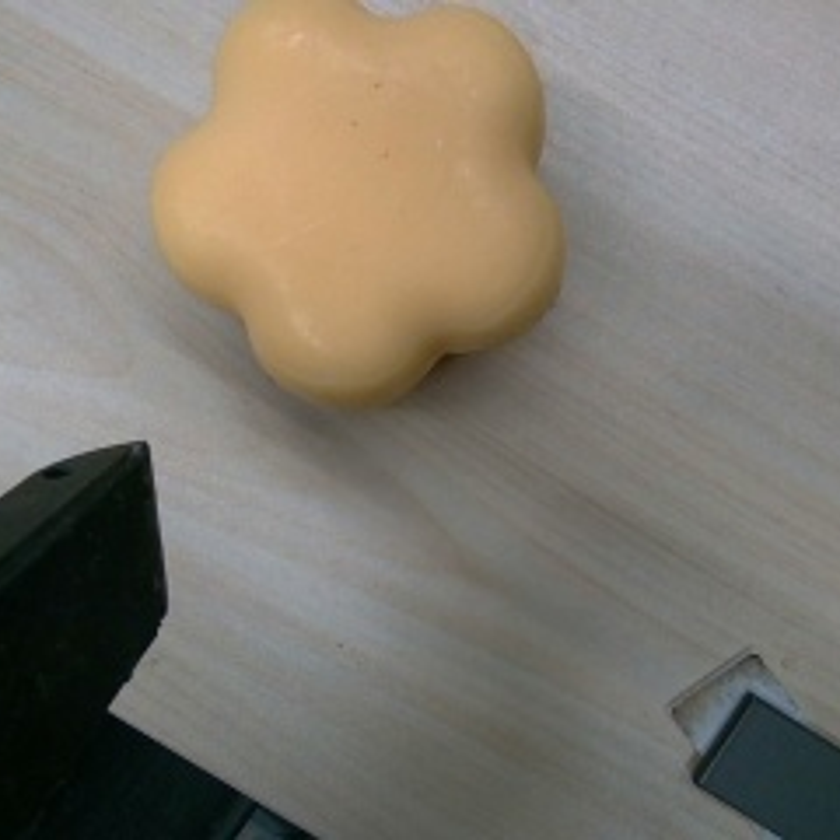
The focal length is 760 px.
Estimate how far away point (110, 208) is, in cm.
14.7
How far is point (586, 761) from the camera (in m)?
0.148
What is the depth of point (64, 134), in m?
0.147
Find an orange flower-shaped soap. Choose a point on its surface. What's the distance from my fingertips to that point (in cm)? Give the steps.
Where the fingertips would meet: pixel (521, 463), depth ≈ 11.2 cm
Orange flower-shaped soap: pixel (355, 218), depth ≈ 10.9 cm
Forward = object depth - fingertip depth = 10.9 - 11.2 = -0.3 cm
Right of the fingertips ≈ -2.4 cm
Down from the fingertips ≈ -3.5 cm
Total distance = √(forward² + right² + down²) = √((-0.3)² + (-2.4)² + (-3.5)²) = 4.3 cm
